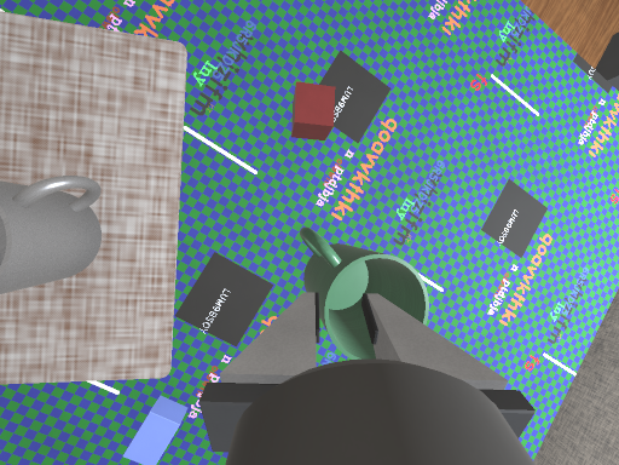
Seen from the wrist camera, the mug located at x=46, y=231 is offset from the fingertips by 22 cm to the left.
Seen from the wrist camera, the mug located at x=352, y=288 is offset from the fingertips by 3 cm to the right.
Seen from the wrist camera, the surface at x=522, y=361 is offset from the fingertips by 28 cm to the right.
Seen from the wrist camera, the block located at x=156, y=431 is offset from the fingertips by 17 cm to the left.
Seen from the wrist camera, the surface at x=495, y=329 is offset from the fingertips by 23 cm to the right.
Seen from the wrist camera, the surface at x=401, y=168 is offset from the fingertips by 10 cm to the right.
